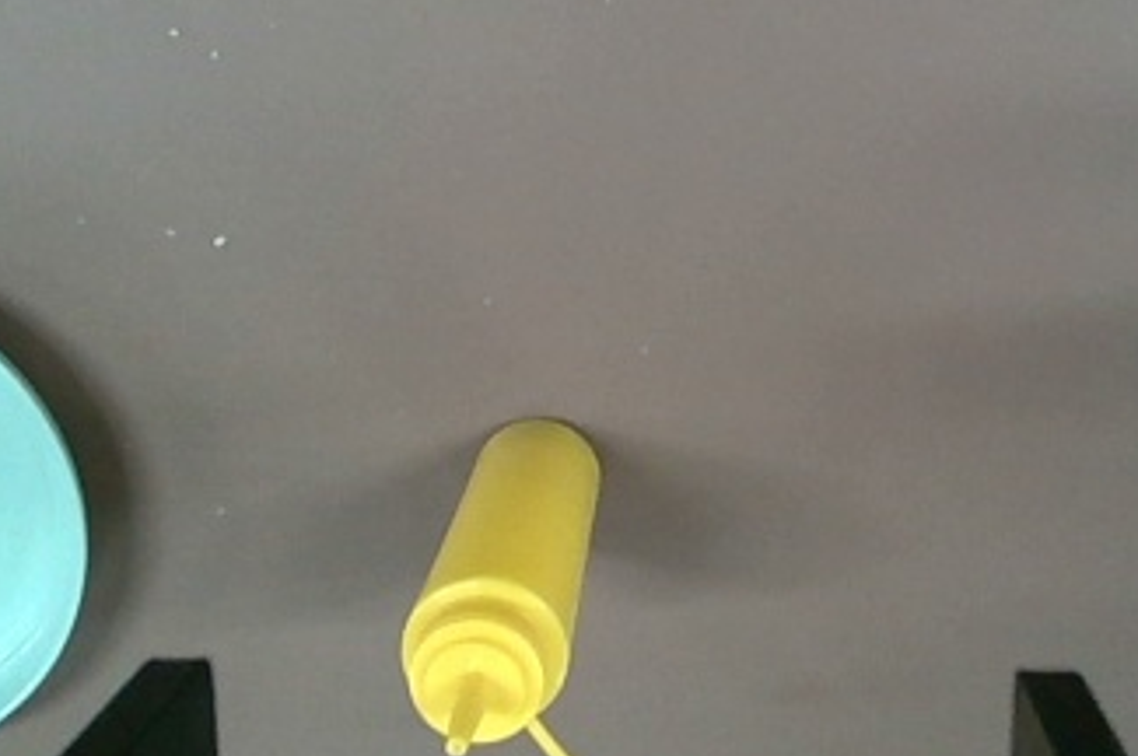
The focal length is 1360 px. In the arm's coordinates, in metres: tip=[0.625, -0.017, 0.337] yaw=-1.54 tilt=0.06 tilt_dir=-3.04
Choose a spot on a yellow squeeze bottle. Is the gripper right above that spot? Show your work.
Yellow squeeze bottle: pixel (491, 617)
Where the gripper would land: (672, 202)
Error right in the image: about -0.049 m
Error up in the image: about -0.093 m
Image right, in the arm's axes = (cos(yaw), sin(yaw)) = (cos(-1.54), sin(-1.54)) = (0.031, -1.000)
Image up, in the arm's axes = (-sin(yaw), cos(yaw)) = (1.000, 0.031)
Move = error right * image right + error up * image up = -0.049 * (0.031, -1.000) + (-0.093) * (1.000, 0.031) = (-0.095, 0.046) m
New position = tip + move = (0.625, -0.017) + (-0.095, 0.046) = (0.530, 0.029) m
Length of the move = sqrt((-0.095)^2 + 0.046^2) = 0.106 m
Lined up (within 0.02 m)? 0.106 >= 0.02, so no
